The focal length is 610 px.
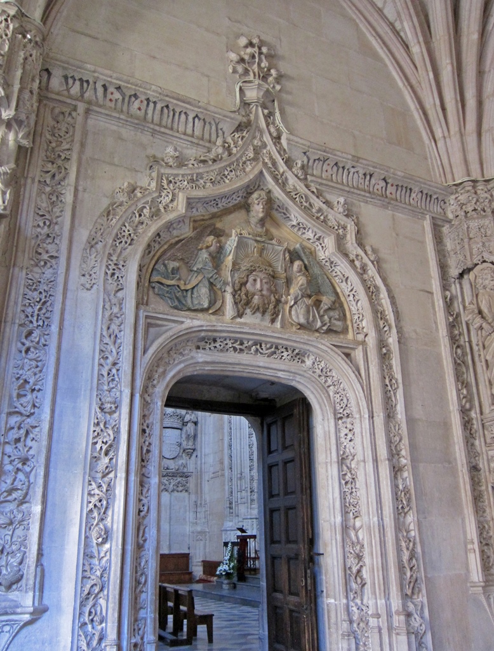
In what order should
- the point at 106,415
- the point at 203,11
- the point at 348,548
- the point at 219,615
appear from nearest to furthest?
the point at 106,415, the point at 348,548, the point at 203,11, the point at 219,615

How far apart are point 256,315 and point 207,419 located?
12.9 m

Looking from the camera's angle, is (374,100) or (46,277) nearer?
(46,277)

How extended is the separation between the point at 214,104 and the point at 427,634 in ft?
18.2

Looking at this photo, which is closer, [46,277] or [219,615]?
[46,277]

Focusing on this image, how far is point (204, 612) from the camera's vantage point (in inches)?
316

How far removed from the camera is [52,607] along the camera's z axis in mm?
4164

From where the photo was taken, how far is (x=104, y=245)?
521 cm

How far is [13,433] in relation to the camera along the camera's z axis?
4371 mm

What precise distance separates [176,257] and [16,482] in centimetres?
251

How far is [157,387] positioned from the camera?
5.20m

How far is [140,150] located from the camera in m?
5.79

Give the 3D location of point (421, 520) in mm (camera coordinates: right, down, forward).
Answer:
(1712, 1911, 5961)

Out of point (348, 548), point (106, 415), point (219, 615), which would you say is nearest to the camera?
point (106, 415)

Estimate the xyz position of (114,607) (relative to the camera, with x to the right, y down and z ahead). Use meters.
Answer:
(-0.93, 1.99, 4.30)

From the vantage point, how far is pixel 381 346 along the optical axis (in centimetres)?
638

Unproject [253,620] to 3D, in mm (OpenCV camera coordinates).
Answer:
(100, 4873, 10086)

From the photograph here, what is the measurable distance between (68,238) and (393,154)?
433 centimetres

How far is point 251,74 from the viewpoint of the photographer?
666cm

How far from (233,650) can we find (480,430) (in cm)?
402

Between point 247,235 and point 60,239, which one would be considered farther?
point 247,235

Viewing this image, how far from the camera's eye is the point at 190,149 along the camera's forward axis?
239 inches

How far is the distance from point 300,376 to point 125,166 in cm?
261
